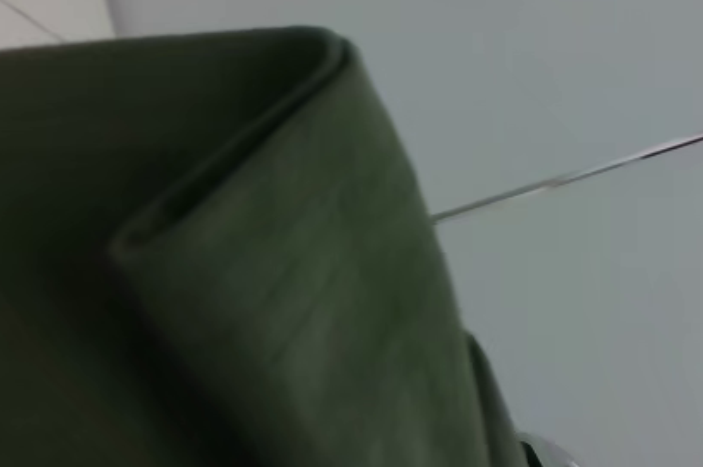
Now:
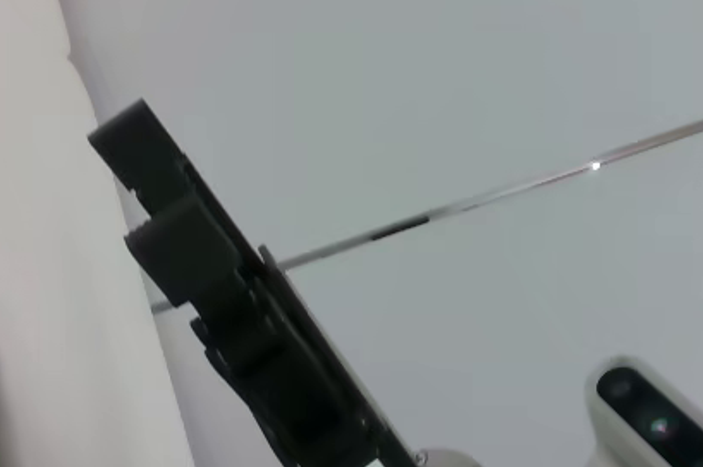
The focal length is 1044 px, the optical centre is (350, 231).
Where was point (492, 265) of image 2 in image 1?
[473, 273]
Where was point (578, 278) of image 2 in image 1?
[548, 288]
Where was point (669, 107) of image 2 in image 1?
[636, 136]
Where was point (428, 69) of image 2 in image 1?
[423, 96]
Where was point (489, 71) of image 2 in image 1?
[476, 98]
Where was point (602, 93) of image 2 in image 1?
[577, 121]
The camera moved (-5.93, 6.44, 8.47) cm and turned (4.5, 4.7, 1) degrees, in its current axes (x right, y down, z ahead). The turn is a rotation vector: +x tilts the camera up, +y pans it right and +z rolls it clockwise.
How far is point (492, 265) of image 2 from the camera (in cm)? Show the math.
Same point in image 1: (473, 273)
Lens distortion: small
Without the rotation = (473, 273) rotated by (-4.5, -4.7, -1) degrees = (389, 354)
Shift in x = 389 − 492 = -103 px
Pixels from centre = 389 − 350 = 39 px
Depth = (focal length × move right − pixels from centre × move ahead) / shift = (1044 × (-5.93) − 39 × 8.47) / (-103) = (-6190.92 − 330.33) / (-103) = -6521.25 / (-103) = 63.3 cm
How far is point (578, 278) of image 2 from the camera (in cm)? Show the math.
Same point in image 1: (548, 288)
Lens distortion: small
Without the rotation = (548, 288) rotated by (-4.5, -4.7, -1) degrees = (463, 367)
Shift in x = 463 − 578 = -115 px
Pixels from centre = 463 − 350 = 113 px
Depth = (focal length × move right − pixels from centre × move ahead) / shift = (1044 × (-5.93) − 113 × 8.47) / (-115) = (-6190.92 − 957.11) / (-115) = -7148.03 / (-115) = 62.2 cm
